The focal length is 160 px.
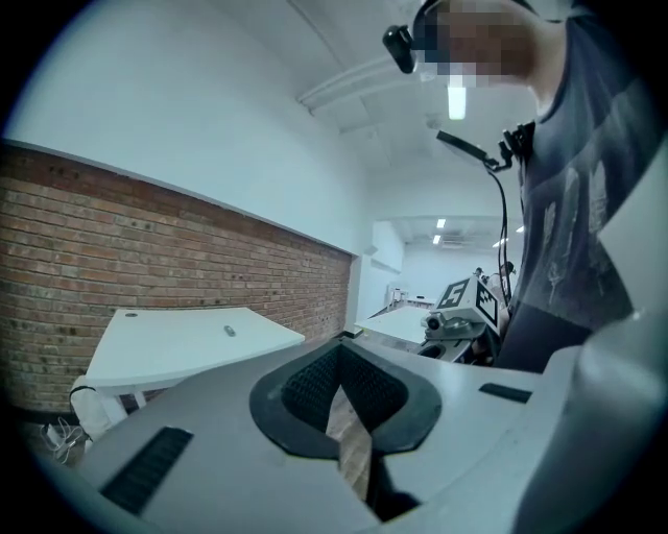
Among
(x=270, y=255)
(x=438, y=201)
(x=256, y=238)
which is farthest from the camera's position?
(x=438, y=201)

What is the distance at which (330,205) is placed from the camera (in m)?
1.76

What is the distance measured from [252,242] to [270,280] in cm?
35.2

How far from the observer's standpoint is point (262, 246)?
3.916ft

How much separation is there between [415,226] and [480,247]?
102.14 inches

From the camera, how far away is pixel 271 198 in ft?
3.59

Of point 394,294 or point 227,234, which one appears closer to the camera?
point 227,234

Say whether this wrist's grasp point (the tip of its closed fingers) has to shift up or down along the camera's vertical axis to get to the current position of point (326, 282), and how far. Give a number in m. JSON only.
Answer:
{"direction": "down", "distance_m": 0.158}

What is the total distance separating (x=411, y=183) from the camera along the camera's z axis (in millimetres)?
2273

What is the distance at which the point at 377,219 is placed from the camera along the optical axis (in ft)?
8.11

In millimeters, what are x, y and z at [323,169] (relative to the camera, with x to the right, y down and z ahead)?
(-152, -1078, 1604)

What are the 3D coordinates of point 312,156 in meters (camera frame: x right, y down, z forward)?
(-0.250, -1.133, 1.445)

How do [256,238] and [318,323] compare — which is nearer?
[256,238]

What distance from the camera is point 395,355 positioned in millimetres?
90

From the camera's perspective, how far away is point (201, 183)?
2.176 ft

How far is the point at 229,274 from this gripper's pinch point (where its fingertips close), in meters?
1.14

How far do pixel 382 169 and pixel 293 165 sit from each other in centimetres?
198.8

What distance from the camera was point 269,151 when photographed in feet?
3.35

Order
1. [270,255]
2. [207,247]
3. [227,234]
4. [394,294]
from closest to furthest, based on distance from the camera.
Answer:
1. [207,247]
2. [227,234]
3. [270,255]
4. [394,294]

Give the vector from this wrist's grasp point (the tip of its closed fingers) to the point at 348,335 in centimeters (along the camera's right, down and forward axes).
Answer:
(17.6, 107.1, 229.6)

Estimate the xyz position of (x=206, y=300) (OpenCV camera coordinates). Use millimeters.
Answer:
(-834, 227, 829)

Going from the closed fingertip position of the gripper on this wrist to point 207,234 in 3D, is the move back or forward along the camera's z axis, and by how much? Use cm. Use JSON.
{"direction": "forward", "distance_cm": 71.7}

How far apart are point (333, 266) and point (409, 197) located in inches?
64.38

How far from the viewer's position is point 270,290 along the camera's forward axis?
1.28 meters

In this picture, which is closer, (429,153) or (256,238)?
(256,238)

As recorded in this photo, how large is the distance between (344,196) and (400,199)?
0.96 metres

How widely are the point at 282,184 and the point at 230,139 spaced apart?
0.51 metres
